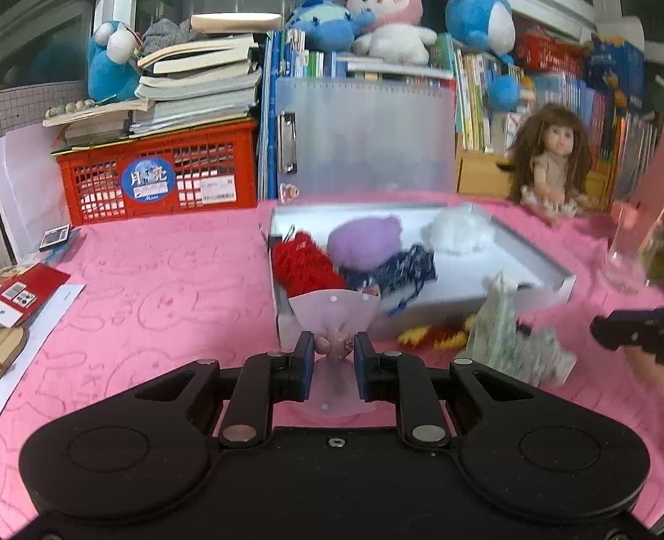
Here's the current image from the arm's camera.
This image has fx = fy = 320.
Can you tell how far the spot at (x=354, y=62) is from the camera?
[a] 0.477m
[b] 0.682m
[a] 0.477m
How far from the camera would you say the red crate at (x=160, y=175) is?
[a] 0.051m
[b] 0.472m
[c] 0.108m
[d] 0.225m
[b] 0.472m
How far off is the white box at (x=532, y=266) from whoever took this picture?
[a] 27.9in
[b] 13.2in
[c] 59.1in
[b] 13.2in
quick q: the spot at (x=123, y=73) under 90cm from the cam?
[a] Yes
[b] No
[a] Yes
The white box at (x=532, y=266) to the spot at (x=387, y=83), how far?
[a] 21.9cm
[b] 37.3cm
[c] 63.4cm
[b] 37.3cm
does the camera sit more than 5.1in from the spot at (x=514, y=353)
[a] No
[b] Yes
[b] Yes
